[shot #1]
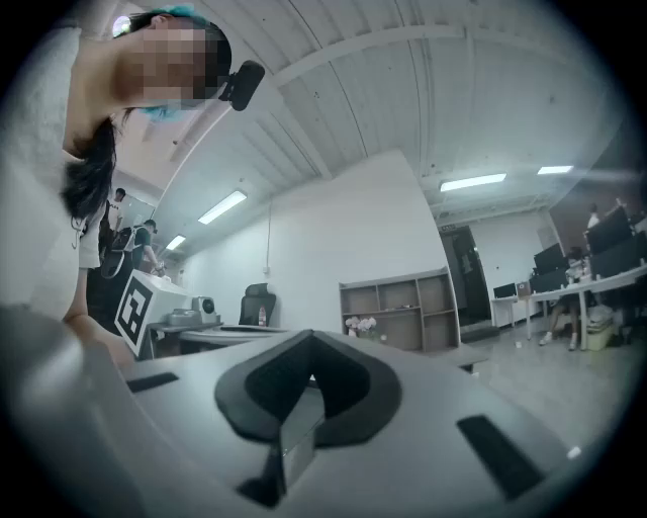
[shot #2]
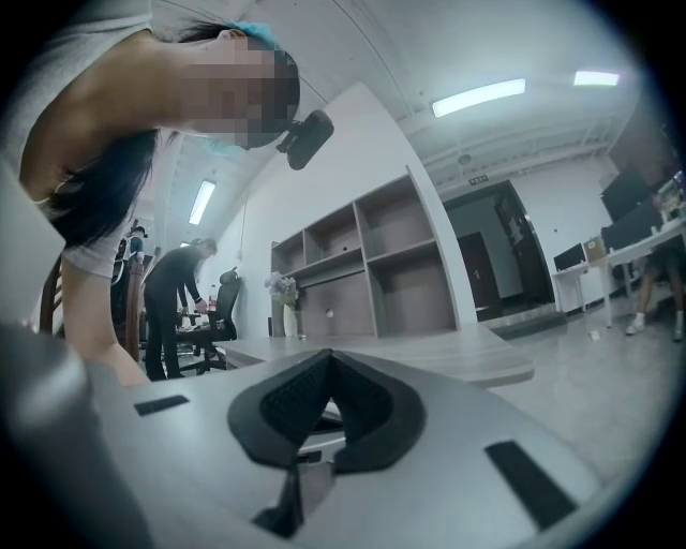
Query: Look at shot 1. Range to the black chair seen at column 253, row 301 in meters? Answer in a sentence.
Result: The estimated depth of the black chair seen at column 253, row 301 from the camera is 1.71 m.
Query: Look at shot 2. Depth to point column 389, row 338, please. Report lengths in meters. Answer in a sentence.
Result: The camera is separated from point column 389, row 338 by 0.49 m.
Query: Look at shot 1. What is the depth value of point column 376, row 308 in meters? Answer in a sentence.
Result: The estimated depth of point column 376, row 308 from the camera is 1.23 m.
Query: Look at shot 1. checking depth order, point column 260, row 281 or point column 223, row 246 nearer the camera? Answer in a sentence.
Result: Between point column 260, row 281 and point column 223, row 246, the one more in the foreground is point column 260, row 281.
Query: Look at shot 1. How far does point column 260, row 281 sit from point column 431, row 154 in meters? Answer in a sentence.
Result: The direct distance between point column 431, row 154 and point column 260, row 281 works out to 2.90 m.
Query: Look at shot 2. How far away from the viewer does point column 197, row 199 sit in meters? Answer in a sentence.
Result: The camera sees point column 197, row 199 at a depth of 1.73 m.
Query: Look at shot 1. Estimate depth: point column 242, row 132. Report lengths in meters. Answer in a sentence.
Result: The range from the camera to point column 242, row 132 is 1.27 m.
